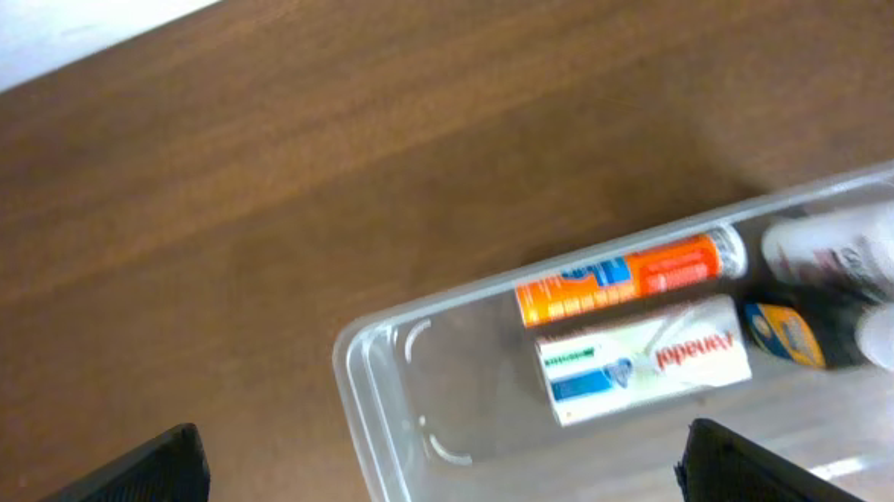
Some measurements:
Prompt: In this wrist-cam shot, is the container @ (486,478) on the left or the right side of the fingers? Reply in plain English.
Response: The container @ (486,478) is positioned to the gripper's right.

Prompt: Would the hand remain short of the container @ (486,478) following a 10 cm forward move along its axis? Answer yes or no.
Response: yes

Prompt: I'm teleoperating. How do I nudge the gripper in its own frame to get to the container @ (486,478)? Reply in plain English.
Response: Using the gripper's own axes, the move from the fingertips to the container @ (486,478) is 2.6 cm to the right, 20.4 cm down and 17.3 cm forward.

